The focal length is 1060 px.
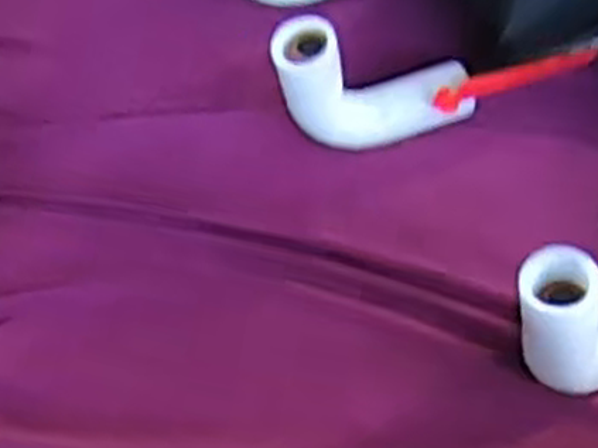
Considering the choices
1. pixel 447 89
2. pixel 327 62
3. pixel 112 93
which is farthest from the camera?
pixel 112 93

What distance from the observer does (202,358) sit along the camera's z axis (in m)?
0.869

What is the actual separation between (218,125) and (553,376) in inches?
14.91

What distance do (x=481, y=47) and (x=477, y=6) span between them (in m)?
0.043

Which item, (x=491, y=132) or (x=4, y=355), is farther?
(x=491, y=132)

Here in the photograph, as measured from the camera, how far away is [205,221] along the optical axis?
930 millimetres

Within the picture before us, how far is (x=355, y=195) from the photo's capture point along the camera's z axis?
0.950 metres

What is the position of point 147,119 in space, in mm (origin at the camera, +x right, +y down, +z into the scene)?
(-134, -93, 932)

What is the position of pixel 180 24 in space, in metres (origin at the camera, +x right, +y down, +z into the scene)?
(-0.115, -0.193, 1.019)

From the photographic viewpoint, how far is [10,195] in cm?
89.9

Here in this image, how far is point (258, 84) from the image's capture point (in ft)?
3.400

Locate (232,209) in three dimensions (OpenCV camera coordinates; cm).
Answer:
(-5.9, -1.3, 93.5)

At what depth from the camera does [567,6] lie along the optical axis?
3.013 ft

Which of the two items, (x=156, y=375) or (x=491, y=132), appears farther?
(x=491, y=132)

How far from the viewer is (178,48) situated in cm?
102.0

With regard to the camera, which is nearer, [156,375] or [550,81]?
[156,375]

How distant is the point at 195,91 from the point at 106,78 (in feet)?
0.287

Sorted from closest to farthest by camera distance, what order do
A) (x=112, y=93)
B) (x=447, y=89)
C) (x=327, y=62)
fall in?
(x=327, y=62)
(x=447, y=89)
(x=112, y=93)

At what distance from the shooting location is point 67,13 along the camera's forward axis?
982 millimetres

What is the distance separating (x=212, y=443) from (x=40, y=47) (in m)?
0.406

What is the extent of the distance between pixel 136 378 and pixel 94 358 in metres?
0.038

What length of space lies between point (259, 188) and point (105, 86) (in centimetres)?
19.1

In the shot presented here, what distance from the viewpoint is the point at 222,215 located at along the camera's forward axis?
0.933 metres
